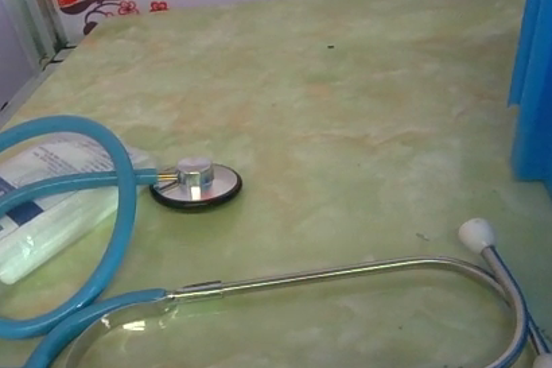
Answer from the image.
1. Is the stethoscope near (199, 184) positioned less than 31cm from the arm's fingertips?
[1] No
[2] Yes
2
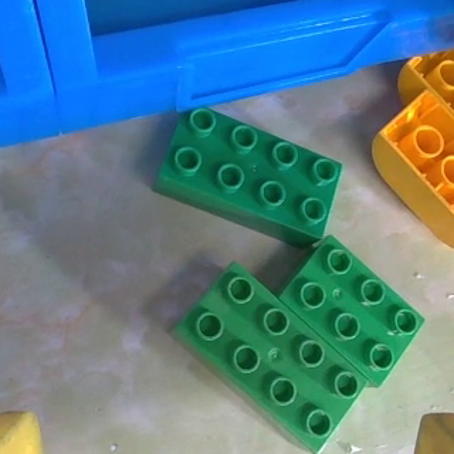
2. Is the green brick near (226, 168) positioned less than 25cm from the arm's fingertips?
[1] No
[2] Yes
2
